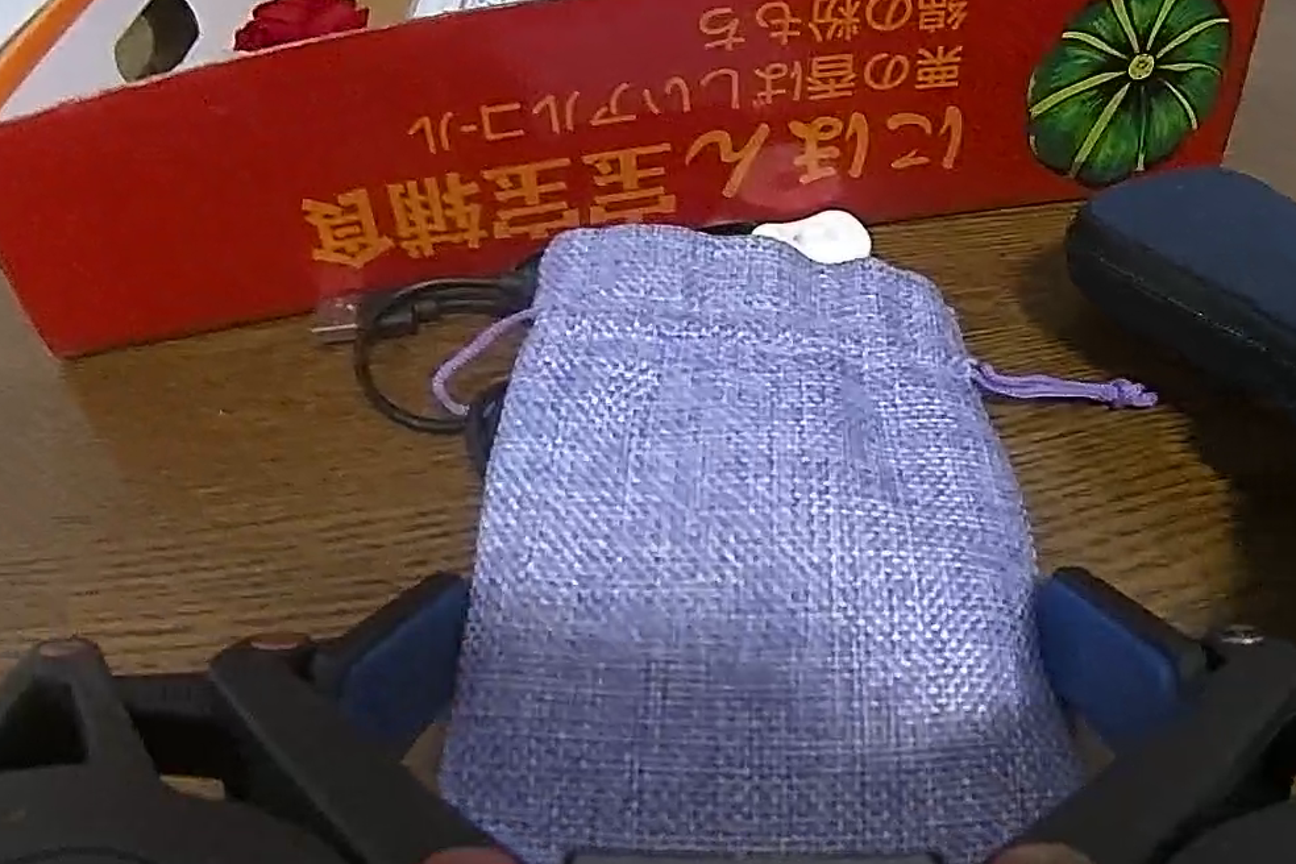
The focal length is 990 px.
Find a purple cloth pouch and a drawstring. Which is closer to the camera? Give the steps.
Purple cloth pouch: pixel (750, 617), depth: about 14.4 cm
Drawstring: pixel (1020, 385), depth: about 20.0 cm
Compare the depths: 14.4 < 20.0
Closer to the camera: purple cloth pouch
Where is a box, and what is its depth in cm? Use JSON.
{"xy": [215, 189], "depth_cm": 19.4}
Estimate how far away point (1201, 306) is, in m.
0.173
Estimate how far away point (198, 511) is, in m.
0.182
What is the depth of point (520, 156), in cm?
20.8
